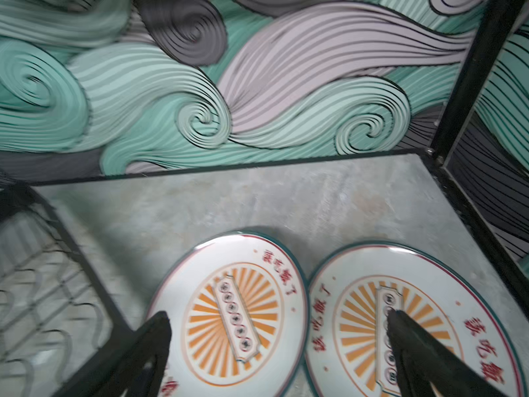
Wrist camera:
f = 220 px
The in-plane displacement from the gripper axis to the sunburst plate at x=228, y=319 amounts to 5.6 cm left and 15.8 cm down.
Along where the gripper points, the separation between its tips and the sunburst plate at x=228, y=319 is 11.6 cm.
